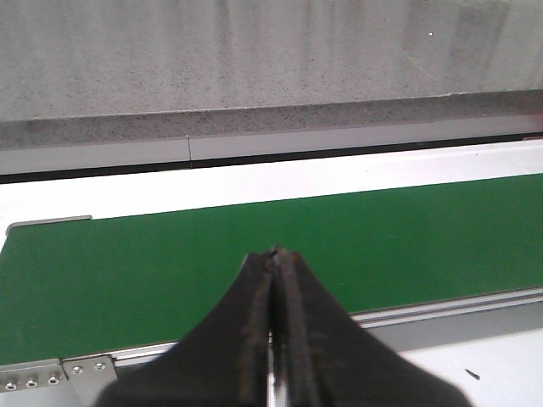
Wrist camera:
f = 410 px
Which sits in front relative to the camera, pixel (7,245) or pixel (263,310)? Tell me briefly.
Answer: Out of pixel (7,245) and pixel (263,310), closest to the camera is pixel (263,310).
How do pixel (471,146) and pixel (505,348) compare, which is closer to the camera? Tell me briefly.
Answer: Looking at pixel (471,146) and pixel (505,348), the camera sits closer to pixel (505,348).
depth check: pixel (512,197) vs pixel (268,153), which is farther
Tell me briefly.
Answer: Of pixel (512,197) and pixel (268,153), the more remote from the camera is pixel (268,153).
